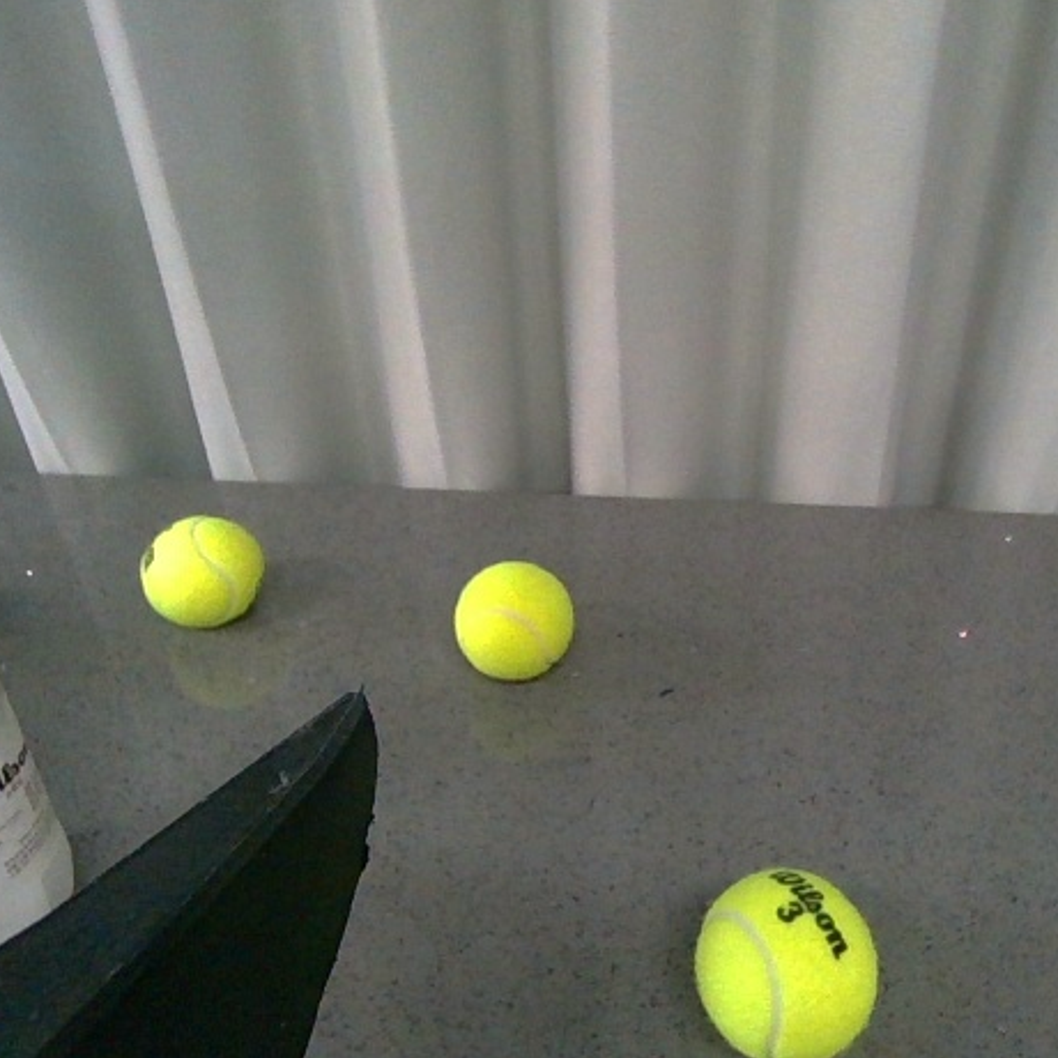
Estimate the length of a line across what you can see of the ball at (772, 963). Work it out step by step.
Physical size ≈ 6.6 cm
Opposite edges: (695, 963), (877, 963)
Apparent size = 877 − 695 = 182 px
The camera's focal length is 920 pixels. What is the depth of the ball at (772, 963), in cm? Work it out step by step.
Depth = focal length × physical size / apparent size = 920 × 6.6 / 182 = 33.4 cm
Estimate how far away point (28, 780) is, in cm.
34.3
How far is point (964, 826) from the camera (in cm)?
44.3
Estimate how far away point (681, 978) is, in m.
0.374
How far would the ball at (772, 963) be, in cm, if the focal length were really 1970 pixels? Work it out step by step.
Depth = focal length × physical size / apparent size = 1970 × 6.6 / 182 = 71.4 cm
